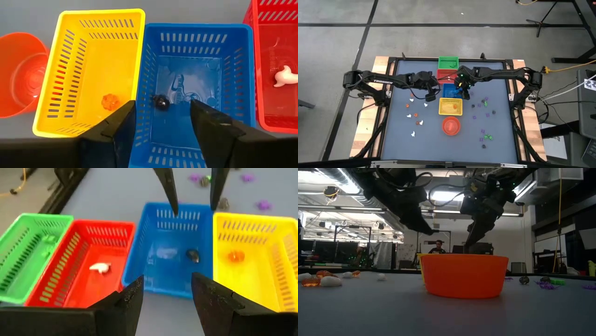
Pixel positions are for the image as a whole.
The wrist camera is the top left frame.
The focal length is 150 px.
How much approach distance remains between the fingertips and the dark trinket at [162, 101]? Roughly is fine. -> 8 cm
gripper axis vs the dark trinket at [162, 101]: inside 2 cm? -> nope
